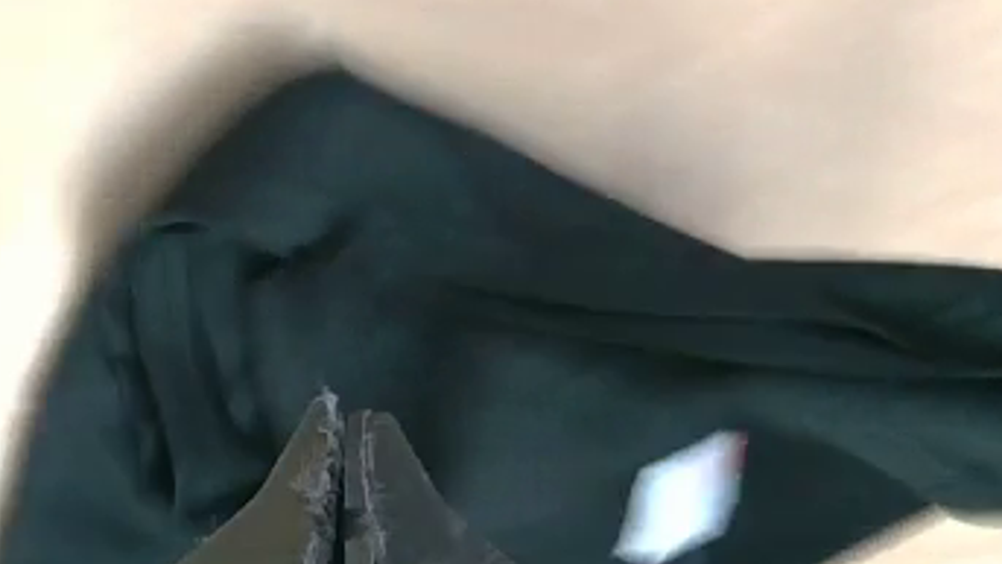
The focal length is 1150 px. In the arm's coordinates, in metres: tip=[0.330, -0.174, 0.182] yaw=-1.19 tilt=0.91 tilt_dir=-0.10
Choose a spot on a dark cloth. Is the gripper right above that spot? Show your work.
Dark cloth: at (357, 246)
Spot straight below the gripper: (27, 319)
Offset right in the picture ~ 0.082 m
Offset up in the picture ~ 0.016 m
Picture right, in the arm's axes = (cos(yaw), sin(yaw)) = (cos(-1.19), sin(-1.19)) = (0.372, -0.928)
Picture up, in the arm's axes = (-sin(yaw), cos(yaw)) = (0.928, 0.372)
Move = offset right * picture right + offset up * picture up = 0.082 * (0.372, -0.928) + 0.016 * (0.928, 0.372) = (0.045, -0.070) m
New position = tip + move = (0.330, -0.174) + (0.045, -0.070) = (0.375, -0.244) m
Length of the move = sqrt(0.045**2 + (-0.070)**2) = 0.083 m
Lined up (within 0.02 m)? 0.083 >= 0.02, so no
